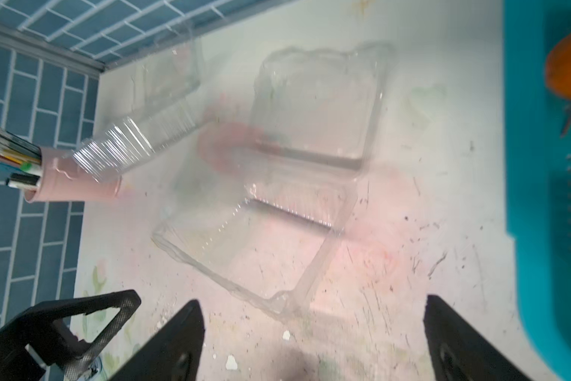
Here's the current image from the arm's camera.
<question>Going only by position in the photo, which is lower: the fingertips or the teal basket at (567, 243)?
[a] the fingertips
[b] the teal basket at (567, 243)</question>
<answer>a</answer>
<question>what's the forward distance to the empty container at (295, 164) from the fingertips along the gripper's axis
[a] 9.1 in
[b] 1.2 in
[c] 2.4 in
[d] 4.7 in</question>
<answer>a</answer>
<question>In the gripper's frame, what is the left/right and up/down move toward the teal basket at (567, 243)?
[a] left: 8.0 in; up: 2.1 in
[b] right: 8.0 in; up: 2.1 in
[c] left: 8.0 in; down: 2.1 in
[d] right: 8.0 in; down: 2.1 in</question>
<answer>d</answer>
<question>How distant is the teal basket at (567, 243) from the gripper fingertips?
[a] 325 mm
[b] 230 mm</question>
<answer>b</answer>
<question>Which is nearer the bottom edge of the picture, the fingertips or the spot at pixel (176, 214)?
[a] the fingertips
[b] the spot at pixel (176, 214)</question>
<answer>a</answer>
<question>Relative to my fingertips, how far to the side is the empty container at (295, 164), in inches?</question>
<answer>Left: 0.7 in.</answer>
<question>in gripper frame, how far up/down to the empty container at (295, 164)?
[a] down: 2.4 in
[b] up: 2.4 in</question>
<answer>a</answer>
